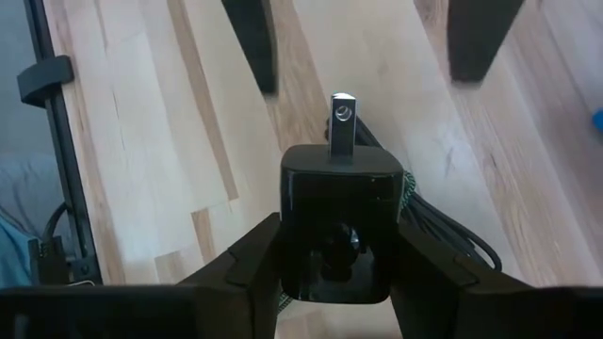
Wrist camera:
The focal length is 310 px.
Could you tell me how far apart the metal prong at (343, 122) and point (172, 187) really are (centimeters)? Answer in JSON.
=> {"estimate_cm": 21.6}
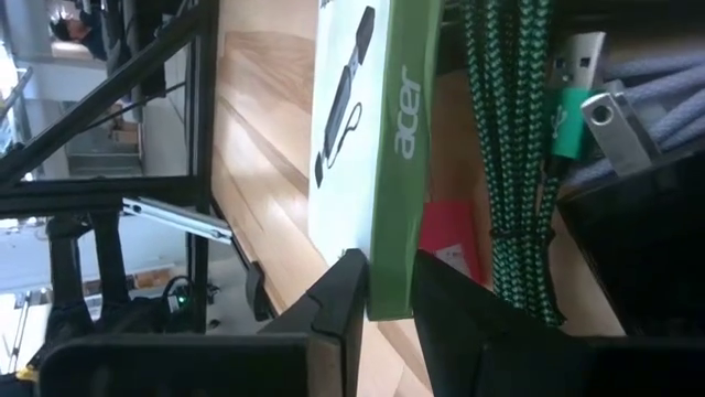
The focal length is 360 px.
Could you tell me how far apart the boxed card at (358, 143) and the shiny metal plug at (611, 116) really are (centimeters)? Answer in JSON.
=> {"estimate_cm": 6.4}
